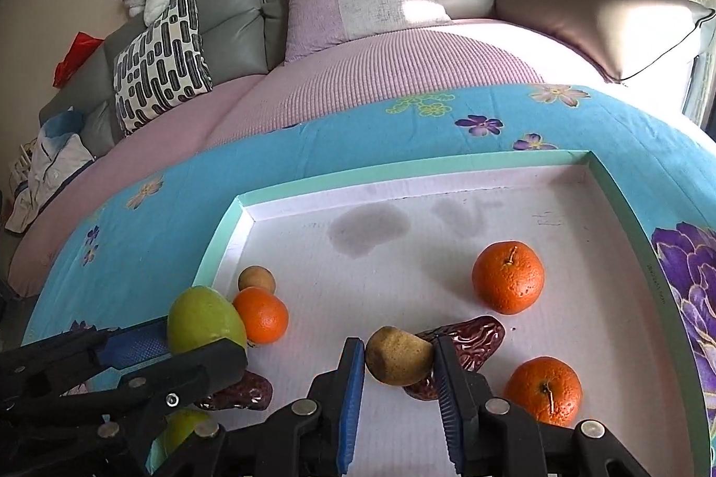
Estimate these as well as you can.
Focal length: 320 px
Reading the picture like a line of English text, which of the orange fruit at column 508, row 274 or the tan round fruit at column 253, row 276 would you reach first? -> the tan round fruit
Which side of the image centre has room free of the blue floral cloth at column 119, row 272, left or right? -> right
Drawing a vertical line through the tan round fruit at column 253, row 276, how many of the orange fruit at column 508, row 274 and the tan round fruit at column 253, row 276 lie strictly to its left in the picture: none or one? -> none
